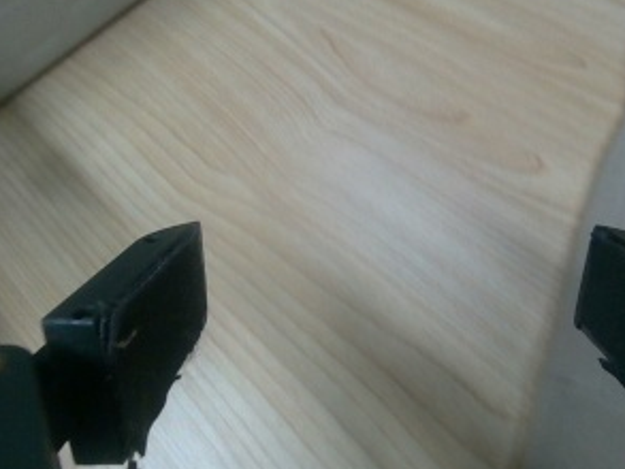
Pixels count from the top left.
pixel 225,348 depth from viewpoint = 18.6 cm
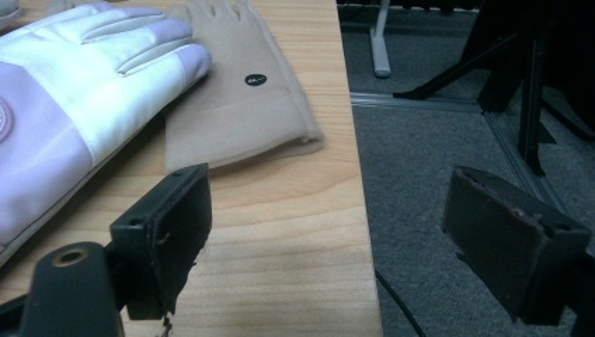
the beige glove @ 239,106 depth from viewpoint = 18.2 cm
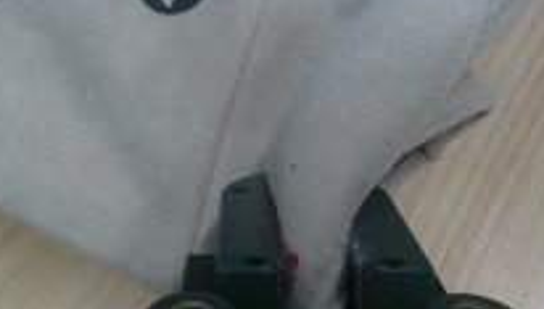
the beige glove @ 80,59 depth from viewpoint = 11.0 cm
